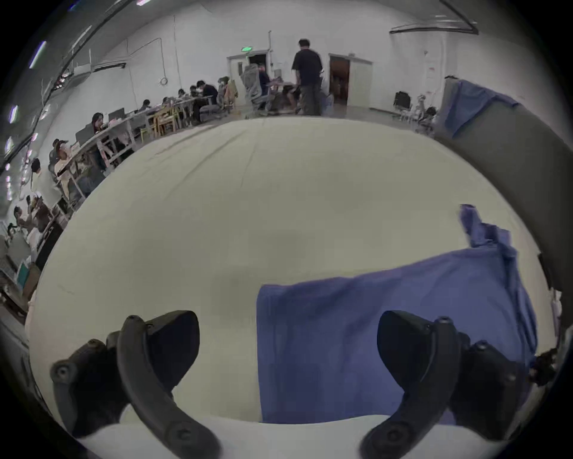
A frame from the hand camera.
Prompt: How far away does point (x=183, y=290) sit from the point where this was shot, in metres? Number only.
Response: 0.168

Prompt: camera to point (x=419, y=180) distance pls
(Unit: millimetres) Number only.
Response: 331

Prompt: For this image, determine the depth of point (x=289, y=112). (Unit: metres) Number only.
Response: 3.293

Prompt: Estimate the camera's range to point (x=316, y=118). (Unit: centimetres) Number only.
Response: 76.5

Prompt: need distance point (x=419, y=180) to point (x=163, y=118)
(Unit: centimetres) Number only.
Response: 533.5

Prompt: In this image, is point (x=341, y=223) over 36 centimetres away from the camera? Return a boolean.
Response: false

